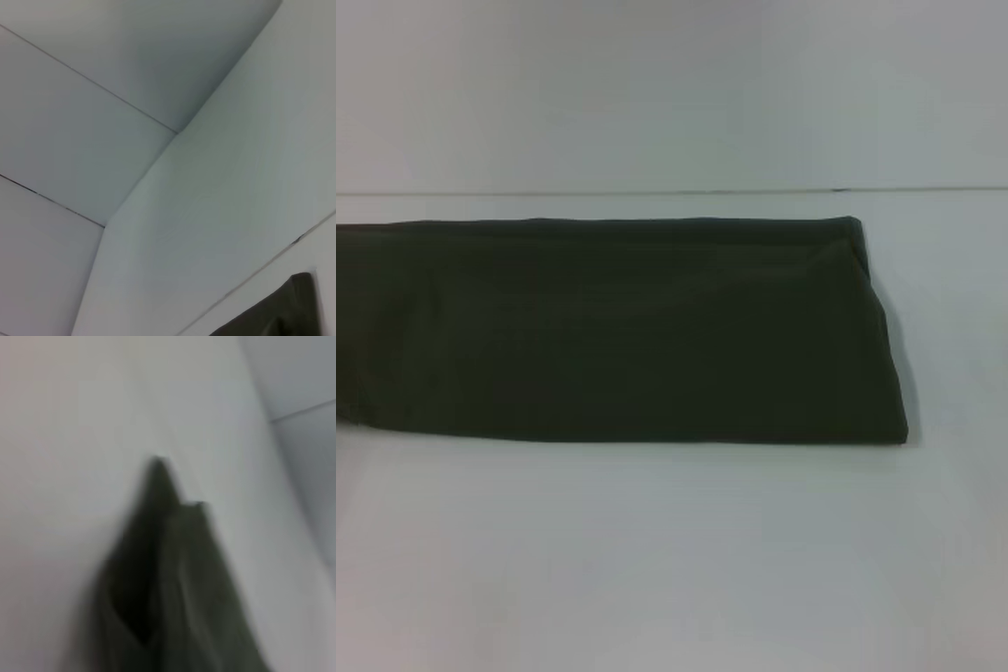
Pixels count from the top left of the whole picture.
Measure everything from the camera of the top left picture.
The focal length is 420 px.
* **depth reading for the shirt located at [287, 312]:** 36 centimeters
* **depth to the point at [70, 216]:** 121 centimeters
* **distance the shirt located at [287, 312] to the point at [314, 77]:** 33 centimeters
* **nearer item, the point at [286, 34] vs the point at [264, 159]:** the point at [264, 159]
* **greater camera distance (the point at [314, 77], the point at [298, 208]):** the point at [314, 77]
